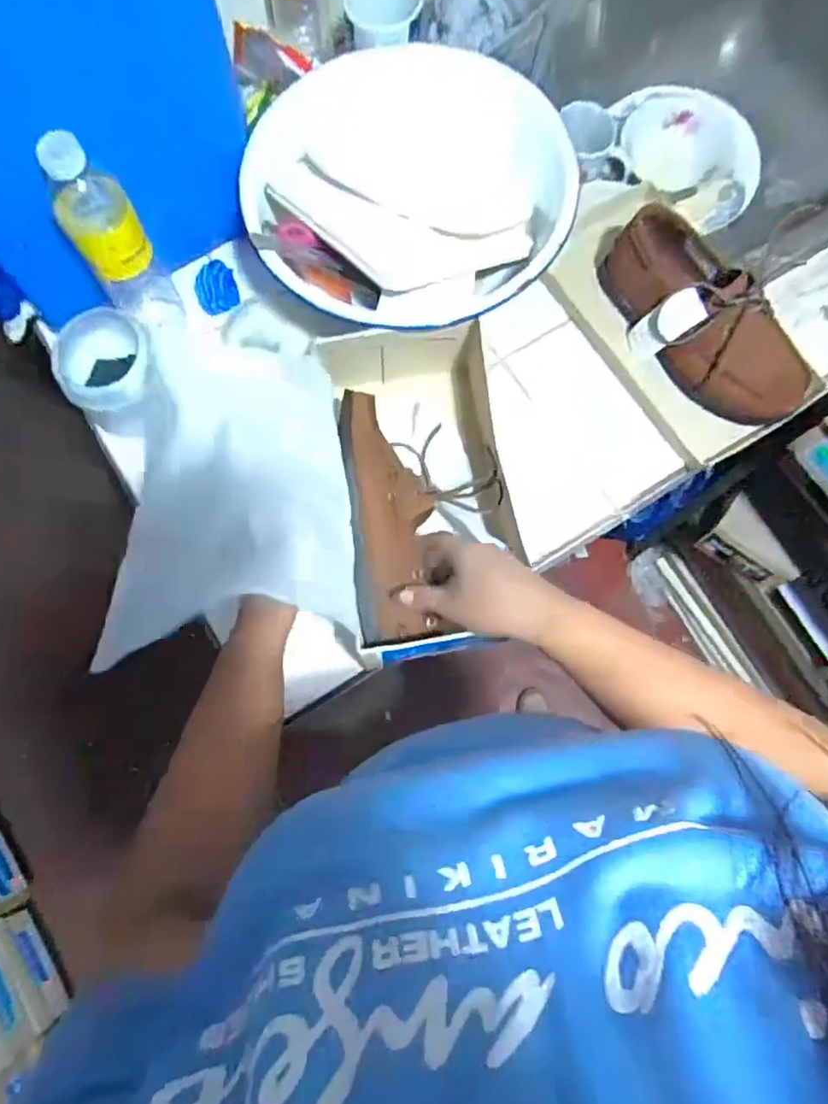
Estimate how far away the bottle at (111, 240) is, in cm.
54.3
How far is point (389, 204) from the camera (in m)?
0.565
